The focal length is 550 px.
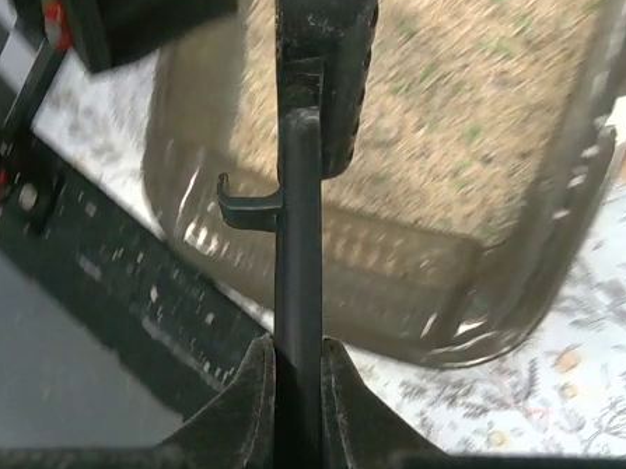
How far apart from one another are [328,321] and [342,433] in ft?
0.707

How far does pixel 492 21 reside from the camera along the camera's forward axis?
31.4 cm

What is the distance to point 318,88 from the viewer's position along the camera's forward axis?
0.150 metres

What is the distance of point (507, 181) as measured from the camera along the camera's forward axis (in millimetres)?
323

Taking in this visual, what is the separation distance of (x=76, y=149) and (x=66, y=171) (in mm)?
25

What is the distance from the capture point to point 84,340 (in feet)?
1.619

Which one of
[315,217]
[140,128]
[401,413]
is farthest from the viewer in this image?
[140,128]

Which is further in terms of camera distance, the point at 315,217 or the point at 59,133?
the point at 59,133

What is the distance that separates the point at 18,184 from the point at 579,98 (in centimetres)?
46.8

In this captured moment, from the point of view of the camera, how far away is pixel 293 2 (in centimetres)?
13.2

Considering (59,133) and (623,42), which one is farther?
(59,133)

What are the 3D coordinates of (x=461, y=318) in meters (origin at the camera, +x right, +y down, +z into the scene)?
(0.071, 0.040, 0.262)

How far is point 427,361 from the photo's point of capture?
27.8 centimetres

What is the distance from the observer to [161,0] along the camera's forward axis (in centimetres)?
25.7

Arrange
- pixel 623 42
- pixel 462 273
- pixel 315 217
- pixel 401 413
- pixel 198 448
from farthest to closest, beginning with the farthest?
pixel 401 413 > pixel 462 273 > pixel 623 42 > pixel 315 217 > pixel 198 448

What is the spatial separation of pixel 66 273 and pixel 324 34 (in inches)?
17.04

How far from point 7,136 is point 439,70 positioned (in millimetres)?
385

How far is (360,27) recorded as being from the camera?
0.139 meters

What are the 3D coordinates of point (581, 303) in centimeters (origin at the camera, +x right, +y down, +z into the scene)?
(15.6, 4.0, 31.6)

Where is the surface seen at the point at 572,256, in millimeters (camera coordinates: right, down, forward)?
(118, 10, 250)

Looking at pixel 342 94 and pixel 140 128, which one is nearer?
pixel 342 94

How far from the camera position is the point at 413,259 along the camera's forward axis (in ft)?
0.919

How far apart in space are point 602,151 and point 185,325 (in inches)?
12.84
